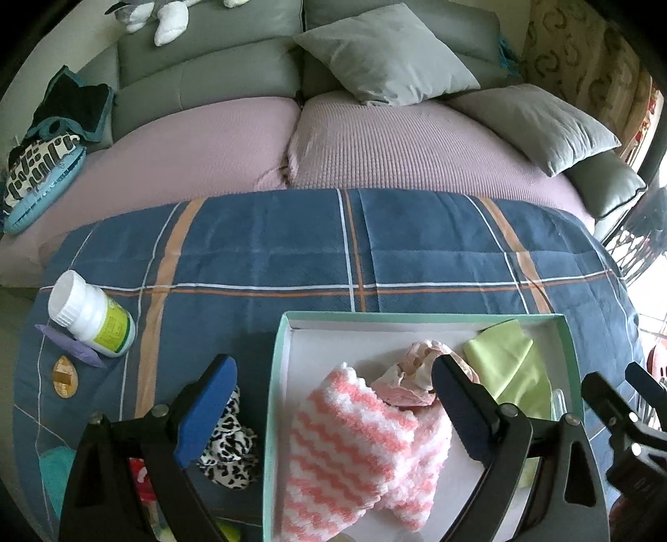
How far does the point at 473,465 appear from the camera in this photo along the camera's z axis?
15.0 cm

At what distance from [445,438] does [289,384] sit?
126 mm

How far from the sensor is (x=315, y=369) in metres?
0.197

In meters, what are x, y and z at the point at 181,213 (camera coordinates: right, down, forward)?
(-0.208, -0.101, 0.301)

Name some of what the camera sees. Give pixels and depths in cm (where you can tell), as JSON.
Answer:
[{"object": "green-rimmed white box", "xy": [278, 359], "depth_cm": 17.8}, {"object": "lime-green cloth", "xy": [509, 363], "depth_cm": 18.5}, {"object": "crumpled pink scrunchie", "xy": [417, 367], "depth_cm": 16.4}, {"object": "white pill bottle", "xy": [90, 321]}, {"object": "pink-and-white striped fluffy cloth", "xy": [354, 450], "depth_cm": 13.4}]

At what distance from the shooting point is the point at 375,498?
121mm

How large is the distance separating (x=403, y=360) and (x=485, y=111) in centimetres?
68.2

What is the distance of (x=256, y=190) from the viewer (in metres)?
0.367

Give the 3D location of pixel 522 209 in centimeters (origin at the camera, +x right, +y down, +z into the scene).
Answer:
(31.3, -12.7, 32.2)

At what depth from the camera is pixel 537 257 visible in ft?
0.868

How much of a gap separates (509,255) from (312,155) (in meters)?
0.343

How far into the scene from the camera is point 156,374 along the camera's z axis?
18.9 centimetres

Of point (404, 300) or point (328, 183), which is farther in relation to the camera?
point (328, 183)

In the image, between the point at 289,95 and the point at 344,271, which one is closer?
the point at 344,271

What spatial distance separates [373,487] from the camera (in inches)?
4.81

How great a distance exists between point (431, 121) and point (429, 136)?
8.7 centimetres

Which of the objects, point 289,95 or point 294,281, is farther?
point 289,95

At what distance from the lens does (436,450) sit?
0.461ft
